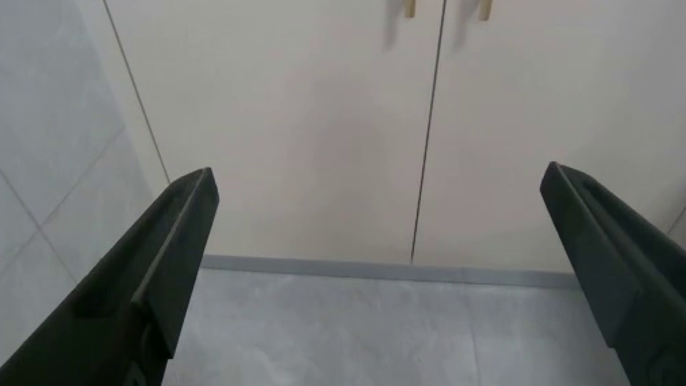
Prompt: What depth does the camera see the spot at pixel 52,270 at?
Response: 49.1 cm

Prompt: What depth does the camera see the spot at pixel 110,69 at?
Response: 56.1 cm

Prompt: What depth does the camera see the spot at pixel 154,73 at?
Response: 55.9 cm

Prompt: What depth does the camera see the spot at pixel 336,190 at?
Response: 66.1 cm

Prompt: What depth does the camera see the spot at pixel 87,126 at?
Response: 53.6 cm

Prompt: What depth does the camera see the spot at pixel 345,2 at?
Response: 47.8 cm

